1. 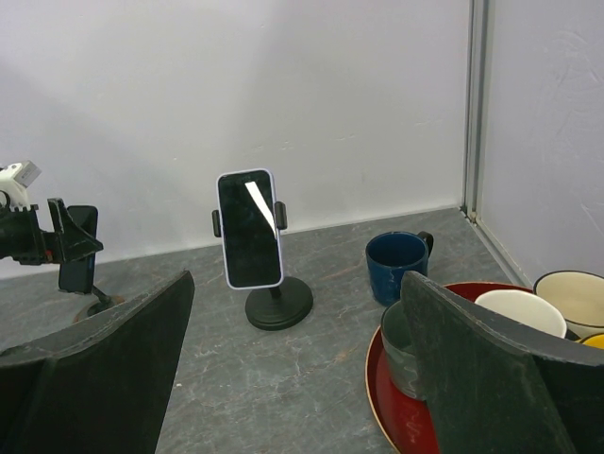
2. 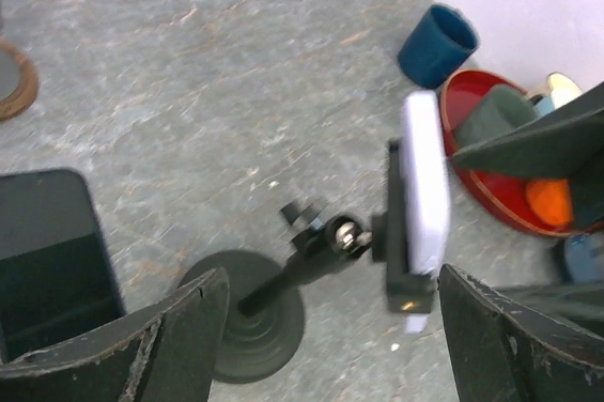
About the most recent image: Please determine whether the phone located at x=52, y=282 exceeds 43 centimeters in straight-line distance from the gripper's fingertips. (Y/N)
N
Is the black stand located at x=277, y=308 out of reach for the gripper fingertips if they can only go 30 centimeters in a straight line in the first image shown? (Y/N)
Y
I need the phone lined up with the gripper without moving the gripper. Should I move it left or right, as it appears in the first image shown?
right
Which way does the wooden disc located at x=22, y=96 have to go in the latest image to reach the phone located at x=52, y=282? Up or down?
down
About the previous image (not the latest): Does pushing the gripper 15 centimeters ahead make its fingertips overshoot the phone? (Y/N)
N
